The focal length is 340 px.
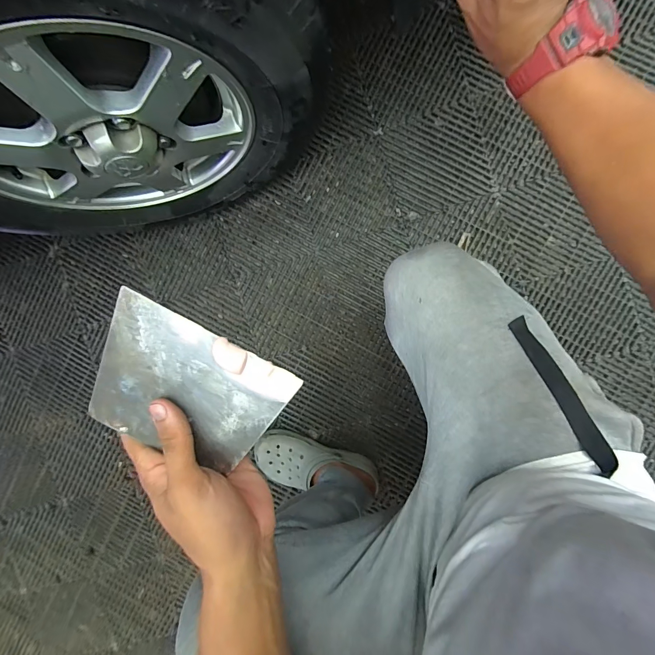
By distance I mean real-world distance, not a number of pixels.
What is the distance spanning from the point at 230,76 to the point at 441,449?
0.531 metres

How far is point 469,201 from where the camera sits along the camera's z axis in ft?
2.403

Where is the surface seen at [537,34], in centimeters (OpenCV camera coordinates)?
(17.5, -24.4, 28.3)

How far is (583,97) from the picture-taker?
27.2 centimetres

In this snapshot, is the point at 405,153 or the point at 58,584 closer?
the point at 405,153

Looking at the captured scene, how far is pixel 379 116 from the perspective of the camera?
0.734 m

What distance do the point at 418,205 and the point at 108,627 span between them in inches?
50.31

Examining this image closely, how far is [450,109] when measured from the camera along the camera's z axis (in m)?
0.721

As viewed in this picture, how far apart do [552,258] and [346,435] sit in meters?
0.594

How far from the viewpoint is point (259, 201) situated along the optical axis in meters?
0.771

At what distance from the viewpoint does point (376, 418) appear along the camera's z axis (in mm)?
785

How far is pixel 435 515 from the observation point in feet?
1.356

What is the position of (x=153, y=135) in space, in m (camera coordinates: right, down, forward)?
(-0.237, -0.262, 0.464)

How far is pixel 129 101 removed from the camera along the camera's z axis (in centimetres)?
39.7

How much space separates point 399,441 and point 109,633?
2.926ft

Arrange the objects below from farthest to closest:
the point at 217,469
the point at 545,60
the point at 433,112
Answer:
the point at 433,112, the point at 545,60, the point at 217,469

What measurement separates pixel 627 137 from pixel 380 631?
504mm

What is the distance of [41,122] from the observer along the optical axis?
410 millimetres

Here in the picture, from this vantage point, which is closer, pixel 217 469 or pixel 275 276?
pixel 217 469

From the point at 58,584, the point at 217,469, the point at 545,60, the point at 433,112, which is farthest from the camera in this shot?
the point at 58,584

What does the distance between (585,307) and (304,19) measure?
0.737 metres

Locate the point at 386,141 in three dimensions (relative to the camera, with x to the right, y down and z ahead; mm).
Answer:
(128, -405, 739)
